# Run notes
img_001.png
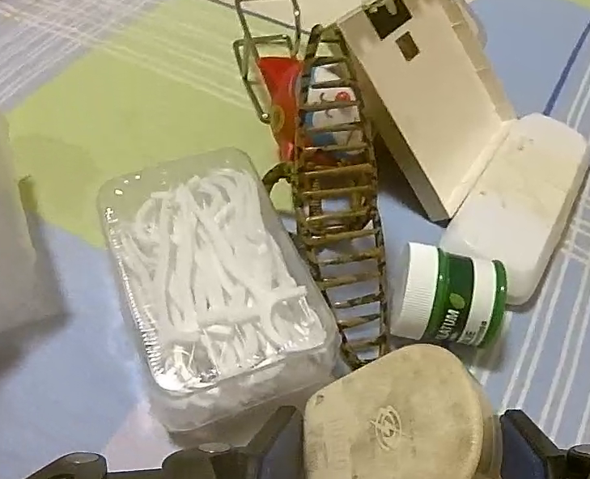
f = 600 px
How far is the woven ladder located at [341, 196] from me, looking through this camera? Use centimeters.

Roughly 20.1 cm.

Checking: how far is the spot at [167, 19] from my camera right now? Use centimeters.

Around 32.2 cm.

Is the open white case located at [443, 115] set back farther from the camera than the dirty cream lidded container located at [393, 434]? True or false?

true

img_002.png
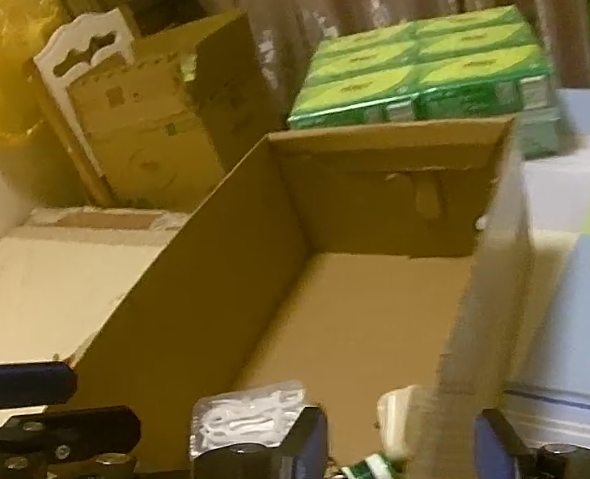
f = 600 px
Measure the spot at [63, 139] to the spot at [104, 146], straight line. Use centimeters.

Around 12.9 cm.

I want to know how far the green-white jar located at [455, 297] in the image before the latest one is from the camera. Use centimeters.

That's 18.4 cm.

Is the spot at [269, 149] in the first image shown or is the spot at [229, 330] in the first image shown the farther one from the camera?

The spot at [269, 149] in the first image shown is further.

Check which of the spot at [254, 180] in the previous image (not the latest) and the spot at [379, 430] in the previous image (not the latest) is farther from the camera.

The spot at [254, 180] in the previous image (not the latest) sits farther back.

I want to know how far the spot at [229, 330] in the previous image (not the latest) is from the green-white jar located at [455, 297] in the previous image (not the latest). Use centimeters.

Just about 7.0 cm.

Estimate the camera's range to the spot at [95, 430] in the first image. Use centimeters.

Depth: 17.6 cm.

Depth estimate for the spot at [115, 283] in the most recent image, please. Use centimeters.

About 122.8 cm from the camera.

